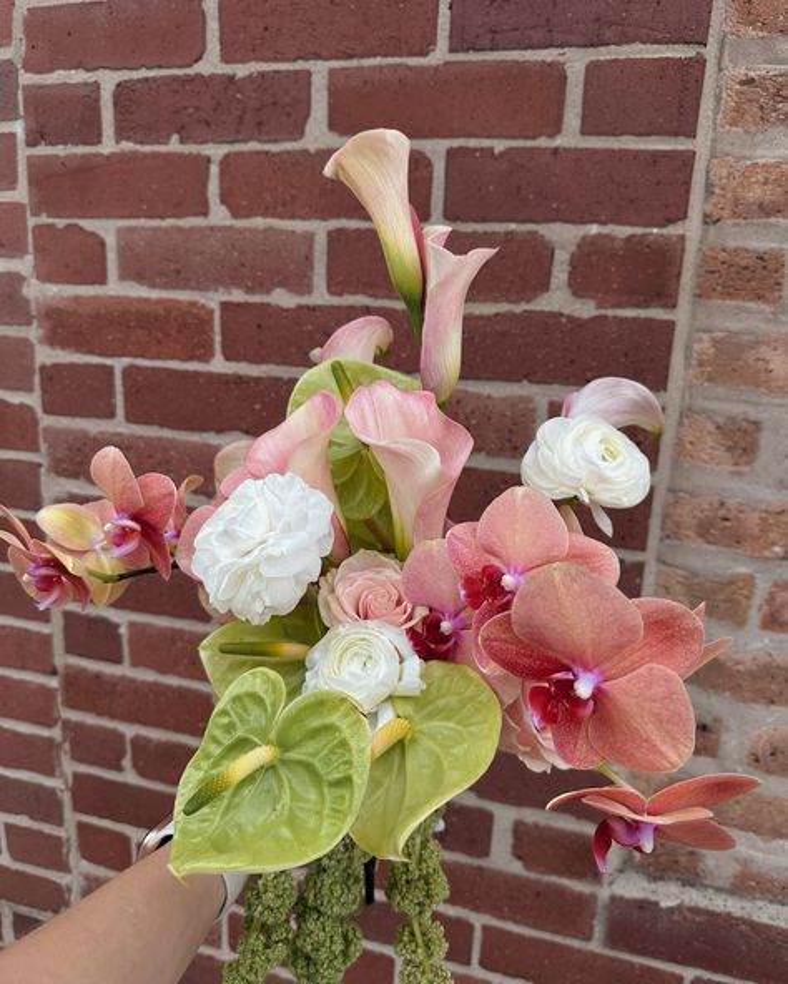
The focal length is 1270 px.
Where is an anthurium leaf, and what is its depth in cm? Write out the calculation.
Pixel: (275, 790)
Endpoints: (182, 875), (344, 698)
Size in the image = sqrt((344 - 182)^2 + (875 - 698)^2) = 240 px
True size: about 11.1 cm
Distance = focal length * true size / size in the image = 1270 * 11.1 / 240 = 58.7 cm
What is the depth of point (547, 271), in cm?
90.9
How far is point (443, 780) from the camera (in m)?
0.61
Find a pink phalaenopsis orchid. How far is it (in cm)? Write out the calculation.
Pixel: (600, 669)
Endpoints: (517, 595), (692, 747)
Size in the image = sqrt((692 - 517)^2 + (747 - 595)^2) = 232 px
True size: about 10.5 cm
Distance = focal length * true size / size in the image = 1270 * 10.5 / 232 = 57.5 cm
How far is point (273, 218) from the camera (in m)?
0.97
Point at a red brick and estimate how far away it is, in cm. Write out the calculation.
Pixel: (569, 185)
Endpoints: (448, 185), (689, 186)
Size in the image = sqrt((689 - 448)^2 + (186 - 185)^2) = 241 px
True size: about 16.9 cm
Distance = focal length * true size / size in the image = 1270 * 16.9 / 241 = 89.1 cm
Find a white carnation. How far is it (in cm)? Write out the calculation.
Pixel: (263, 547)
Endpoints: (216, 609), (310, 487)
Size in the image = sqrt((310 - 216)^2 + (609 - 487)^2) = 154 px
True size: about 7.5 cm
Distance = focal length * true size / size in the image = 1270 * 7.5 / 154 = 61.9 cm
